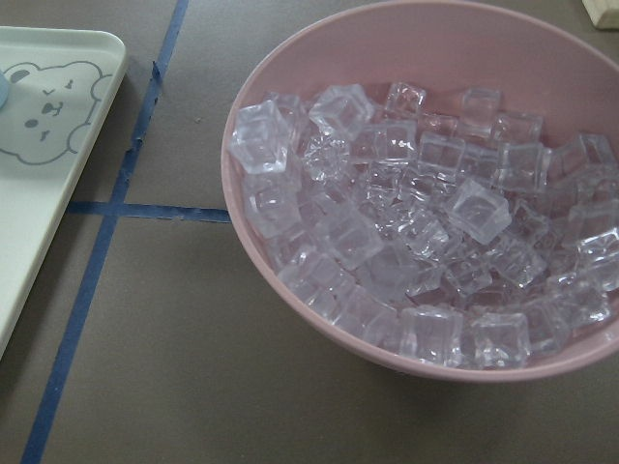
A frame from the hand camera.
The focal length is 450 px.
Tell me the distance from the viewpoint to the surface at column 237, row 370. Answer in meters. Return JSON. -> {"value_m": 0.248}
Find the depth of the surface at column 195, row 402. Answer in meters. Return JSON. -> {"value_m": 0.240}
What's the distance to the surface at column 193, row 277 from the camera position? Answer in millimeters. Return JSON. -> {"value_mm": 274}
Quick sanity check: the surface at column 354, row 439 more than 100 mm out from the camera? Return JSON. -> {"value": true}
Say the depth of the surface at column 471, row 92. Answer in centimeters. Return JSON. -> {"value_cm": 26.1}
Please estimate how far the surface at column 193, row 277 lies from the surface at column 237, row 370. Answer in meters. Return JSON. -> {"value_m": 0.063}
